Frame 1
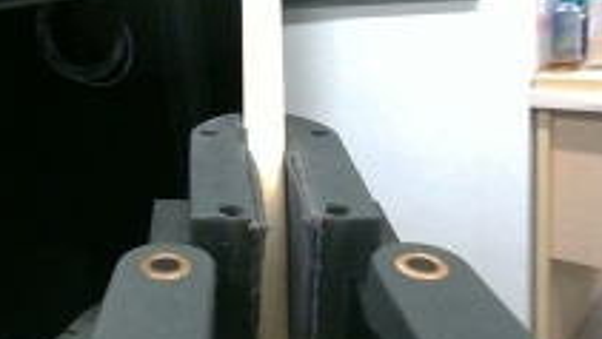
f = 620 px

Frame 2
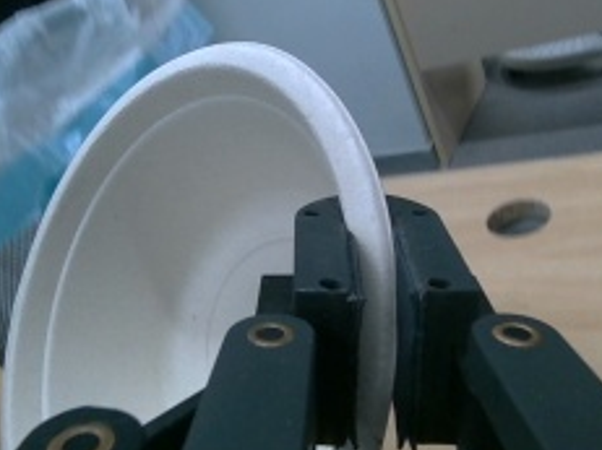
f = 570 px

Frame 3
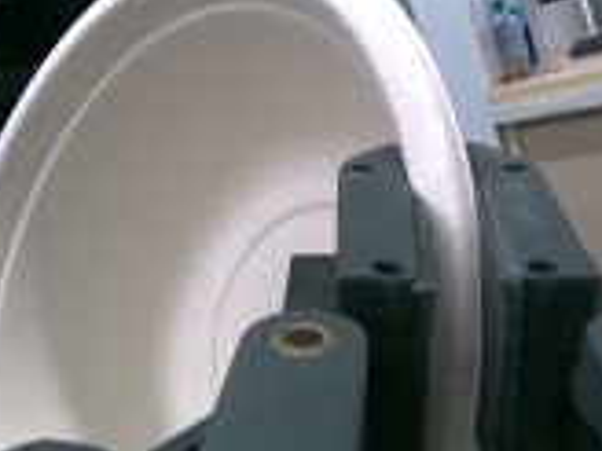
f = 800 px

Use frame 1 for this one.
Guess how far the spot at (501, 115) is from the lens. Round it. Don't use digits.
One hundred forty-two centimetres

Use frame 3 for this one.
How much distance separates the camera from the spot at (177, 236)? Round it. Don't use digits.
Twenty-one centimetres

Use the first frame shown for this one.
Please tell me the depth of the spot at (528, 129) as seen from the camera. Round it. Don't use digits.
One hundred forty centimetres

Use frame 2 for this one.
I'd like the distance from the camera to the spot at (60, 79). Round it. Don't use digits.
Twenty-six centimetres

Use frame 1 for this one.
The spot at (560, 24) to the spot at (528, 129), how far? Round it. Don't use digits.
Twenty-three centimetres

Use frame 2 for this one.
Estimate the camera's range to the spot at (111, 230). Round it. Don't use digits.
Twenty-one centimetres

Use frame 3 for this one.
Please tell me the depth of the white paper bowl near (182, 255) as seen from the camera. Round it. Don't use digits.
Twenty-one centimetres

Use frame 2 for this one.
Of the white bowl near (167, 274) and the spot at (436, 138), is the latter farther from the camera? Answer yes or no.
Yes

